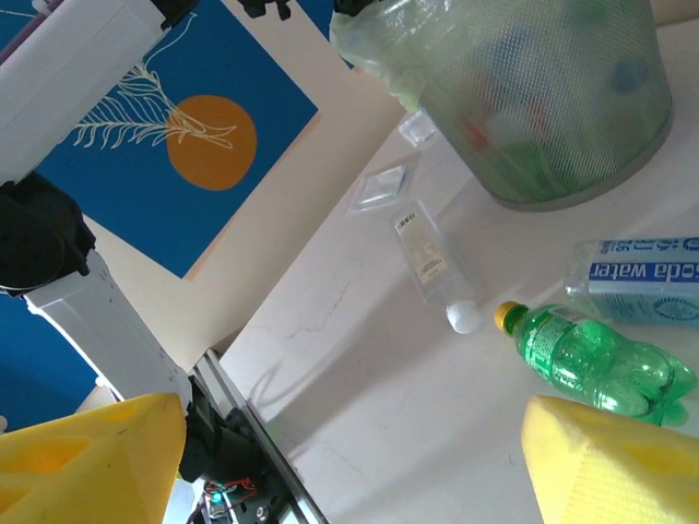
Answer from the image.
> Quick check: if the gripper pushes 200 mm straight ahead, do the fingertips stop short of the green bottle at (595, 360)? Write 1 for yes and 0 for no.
0
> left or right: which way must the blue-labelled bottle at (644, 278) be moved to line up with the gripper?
Left
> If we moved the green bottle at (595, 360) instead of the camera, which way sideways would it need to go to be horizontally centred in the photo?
Left
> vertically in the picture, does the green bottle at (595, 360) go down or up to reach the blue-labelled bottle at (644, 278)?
Up
